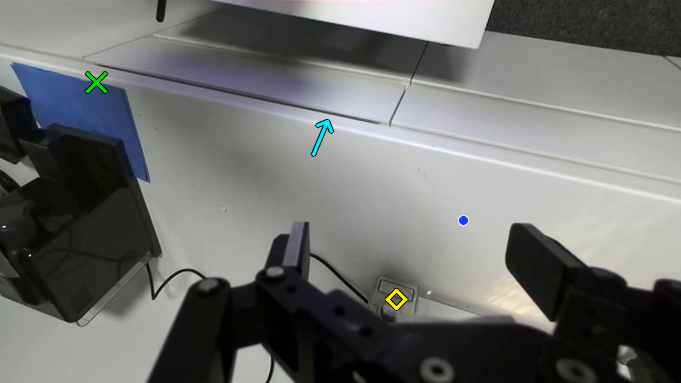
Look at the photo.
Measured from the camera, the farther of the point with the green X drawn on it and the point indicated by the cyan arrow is the point with the green X drawn on it.
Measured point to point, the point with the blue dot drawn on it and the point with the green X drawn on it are 652mm apart.
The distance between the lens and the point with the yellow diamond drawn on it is 619mm.
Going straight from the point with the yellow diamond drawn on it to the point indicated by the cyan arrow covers 320mm.
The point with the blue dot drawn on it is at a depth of 557mm.
